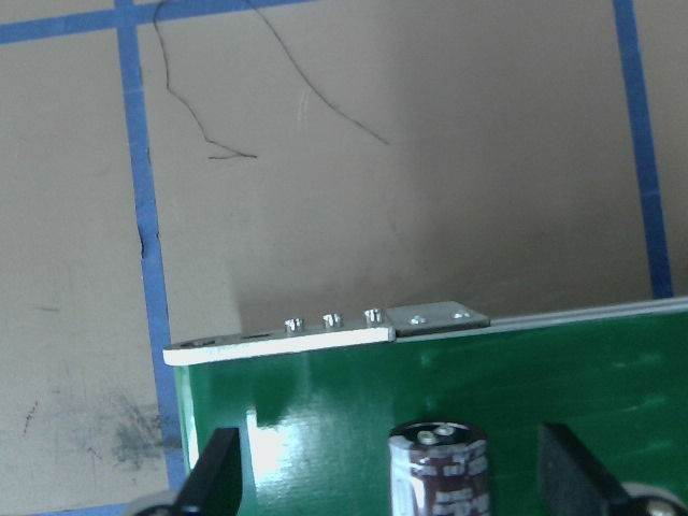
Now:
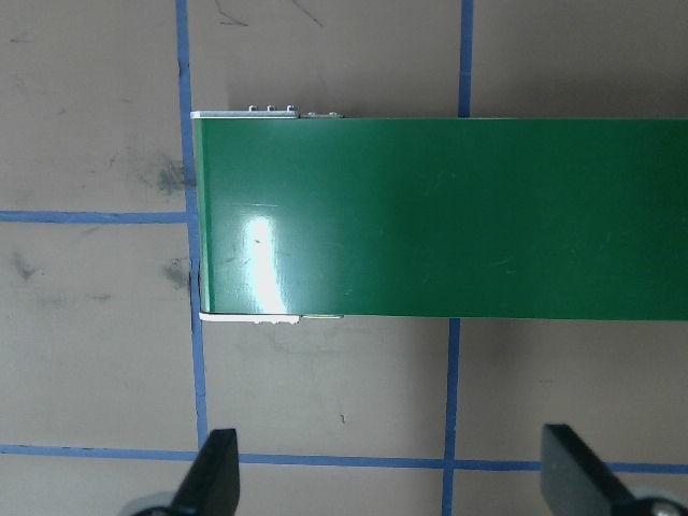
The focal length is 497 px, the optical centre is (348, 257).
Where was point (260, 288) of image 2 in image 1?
out of view
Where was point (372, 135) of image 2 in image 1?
[557, 355]
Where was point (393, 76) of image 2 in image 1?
[524, 213]
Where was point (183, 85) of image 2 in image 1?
[150, 270]
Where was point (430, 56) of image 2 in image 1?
[583, 171]
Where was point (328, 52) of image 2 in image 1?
[403, 185]
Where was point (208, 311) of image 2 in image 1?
out of view
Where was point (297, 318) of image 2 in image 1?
out of view
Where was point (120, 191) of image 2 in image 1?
[46, 473]
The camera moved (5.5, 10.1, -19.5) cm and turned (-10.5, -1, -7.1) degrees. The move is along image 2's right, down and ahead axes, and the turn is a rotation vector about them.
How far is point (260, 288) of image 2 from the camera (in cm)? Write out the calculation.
Same point in image 1: out of view, so can't triangulate
Estimated depth ≈ 39.1 cm
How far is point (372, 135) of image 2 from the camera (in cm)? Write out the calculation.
Same point in image 1: (557, 355)
Lens distortion: small
Without the rotation = (557, 355) rotated by (10.5, 1, 7.1) degrees = (554, 288)
Shift in x = 554 - 372 = 182 px
Pixels from centre = 554 - 348 = 206 px
Depth = (focal length × move right - pixels from centre × move ahead) / shift = (497 × 5.5 - 206 × (-19.5)) / 182 = (2733.5 - (-4017)) / 182 = 6750.5 / 182 = 37.1 cm
